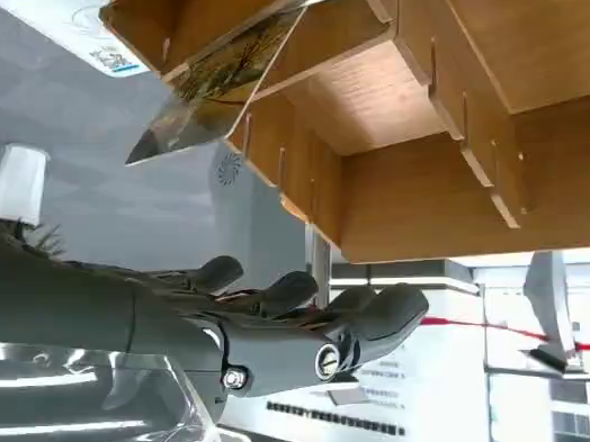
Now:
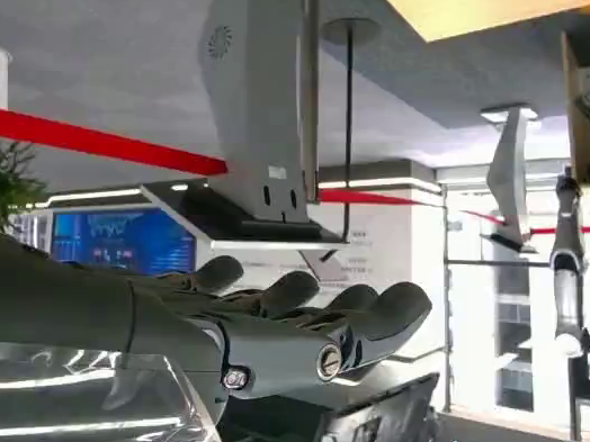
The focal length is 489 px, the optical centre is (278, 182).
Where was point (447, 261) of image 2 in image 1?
[488, 369]
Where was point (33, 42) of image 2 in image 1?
[69, 144]
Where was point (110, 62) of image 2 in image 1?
[141, 162]
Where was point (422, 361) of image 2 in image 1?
out of view
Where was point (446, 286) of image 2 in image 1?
[487, 398]
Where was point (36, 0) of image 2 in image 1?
[73, 109]
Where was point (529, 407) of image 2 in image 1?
out of view
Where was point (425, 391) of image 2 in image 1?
out of view
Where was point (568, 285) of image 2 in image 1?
out of view
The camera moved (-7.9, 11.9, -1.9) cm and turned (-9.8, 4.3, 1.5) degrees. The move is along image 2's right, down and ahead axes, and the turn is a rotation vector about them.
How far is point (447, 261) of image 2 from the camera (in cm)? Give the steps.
Same point in image 1: (488, 369)
Lens distortion: small
With the camera's turn undone = (488, 369) rotated by (9.8, -4.3, -1.5) degrees = (441, 270)
Parallax in y = 270 - 261 = 9 px, too small to triangulate
Depth ~ 569.6 cm
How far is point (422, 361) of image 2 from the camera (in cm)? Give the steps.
Same point in image 1: out of view, so can't triangulate
Depth ~ 521.8 cm
